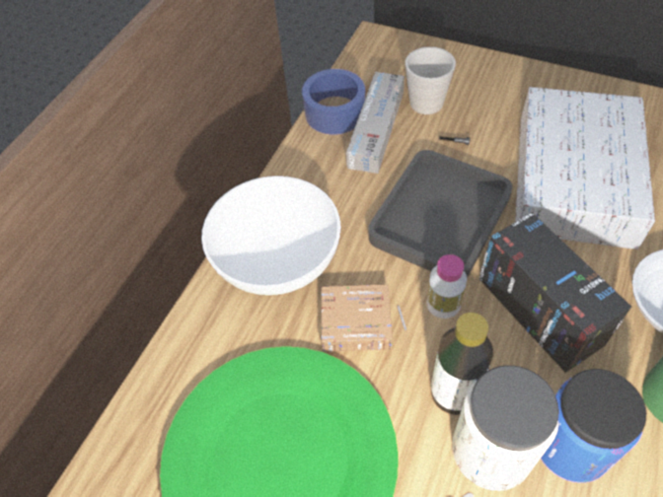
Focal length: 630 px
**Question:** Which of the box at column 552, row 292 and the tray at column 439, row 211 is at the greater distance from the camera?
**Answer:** tray

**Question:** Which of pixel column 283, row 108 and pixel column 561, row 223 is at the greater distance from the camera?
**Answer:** pixel column 283, row 108

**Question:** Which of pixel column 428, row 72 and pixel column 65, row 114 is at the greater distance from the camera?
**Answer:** pixel column 428, row 72

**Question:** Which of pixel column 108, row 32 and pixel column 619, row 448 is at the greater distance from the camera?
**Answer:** pixel column 108, row 32

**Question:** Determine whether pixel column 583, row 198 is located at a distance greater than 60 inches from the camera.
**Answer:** No

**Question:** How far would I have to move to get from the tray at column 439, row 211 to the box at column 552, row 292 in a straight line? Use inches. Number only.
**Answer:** 9.2

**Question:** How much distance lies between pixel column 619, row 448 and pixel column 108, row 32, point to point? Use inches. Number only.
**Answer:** 91.2

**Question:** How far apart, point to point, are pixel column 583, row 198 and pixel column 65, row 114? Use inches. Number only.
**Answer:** 26.3

